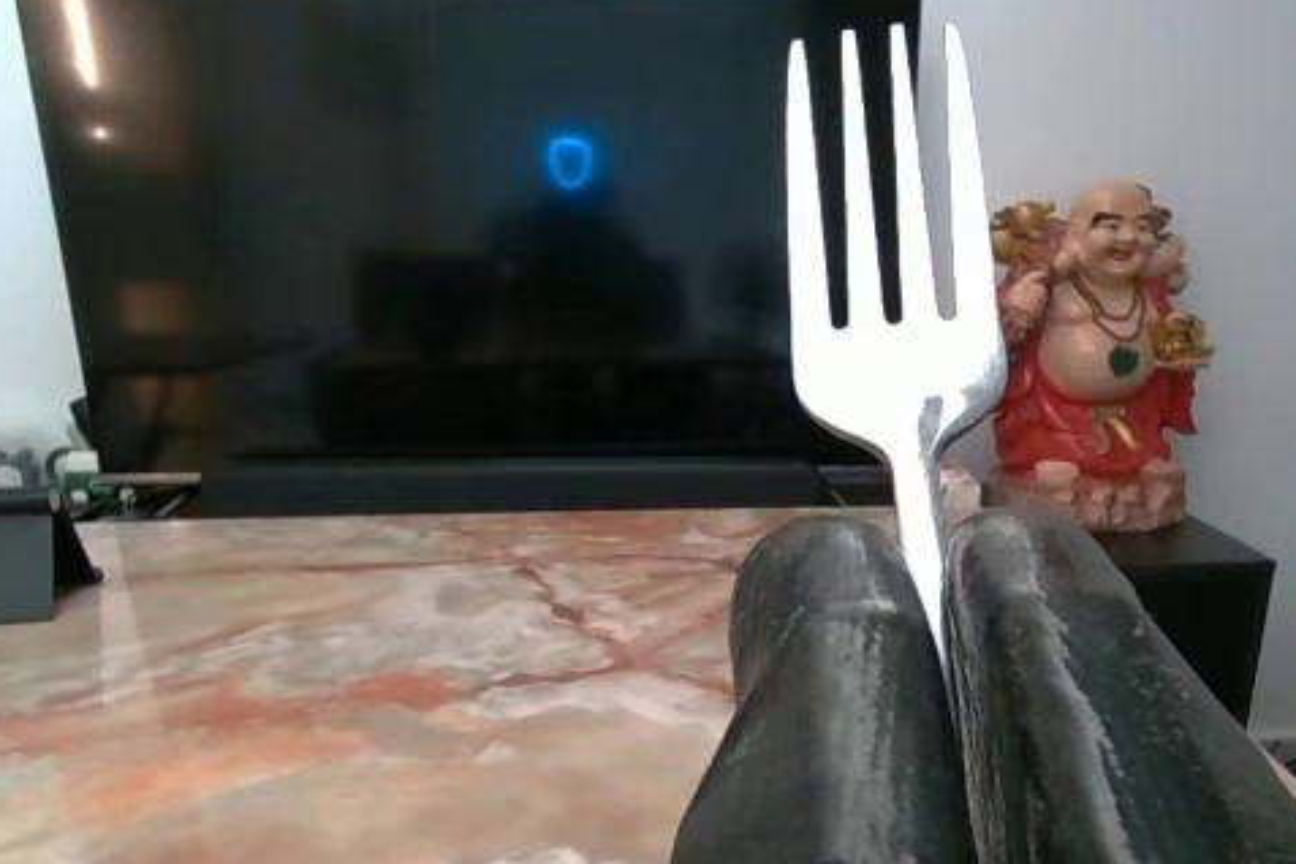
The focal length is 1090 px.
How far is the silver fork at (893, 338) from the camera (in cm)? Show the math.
Real size ≈ 2.2 cm
Edges: (795, 345), (998, 331)
Size in pixels = sqrt((998 - 795)^2 + (345 - 331)^2) = 203 px
Distance = focal length * real size / size in pixels = 1090 * 2.2 / 203 = 11.8 cm
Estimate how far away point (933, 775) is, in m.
0.065
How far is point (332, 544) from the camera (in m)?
0.858
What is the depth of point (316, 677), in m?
0.599
